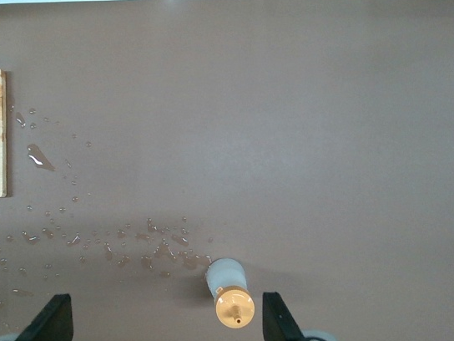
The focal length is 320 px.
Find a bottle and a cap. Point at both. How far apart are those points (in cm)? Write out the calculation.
Bottle: pixel (225, 274), depth ~ 51.5 cm
Cap: pixel (234, 305), depth ~ 43.7 cm
Gap in the image plane ~ 2.0 cm
Depth gap = 51.5 - 43.7 = 7.8 cm
Distance = sqrt(gap in the image plane**2 + depth gap**2) = sqrt(2.0**2 + 7.8**2) = 8.1 cm
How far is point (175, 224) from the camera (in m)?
0.602
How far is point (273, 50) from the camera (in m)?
0.603
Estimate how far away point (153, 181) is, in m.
0.604
